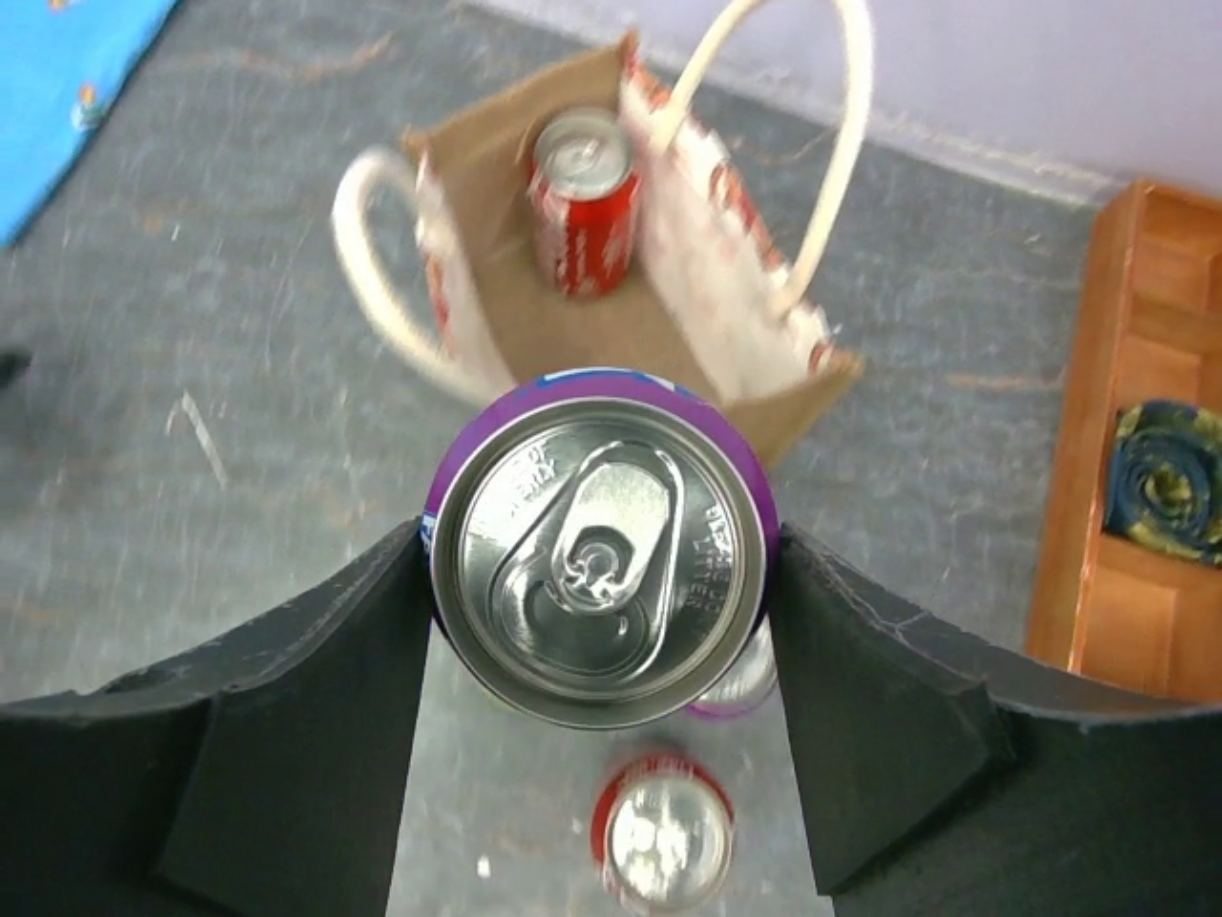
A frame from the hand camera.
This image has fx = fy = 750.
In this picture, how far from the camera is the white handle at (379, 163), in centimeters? Roughly 27.8 cm
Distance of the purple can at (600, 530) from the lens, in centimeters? Roughly 11.8 cm
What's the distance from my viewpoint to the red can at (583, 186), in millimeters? Roughly 397 mm
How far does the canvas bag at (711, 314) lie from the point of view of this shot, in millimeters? Roughly 451 mm
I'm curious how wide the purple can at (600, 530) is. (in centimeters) Roughly 5.7 cm
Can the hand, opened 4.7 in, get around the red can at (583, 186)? Yes
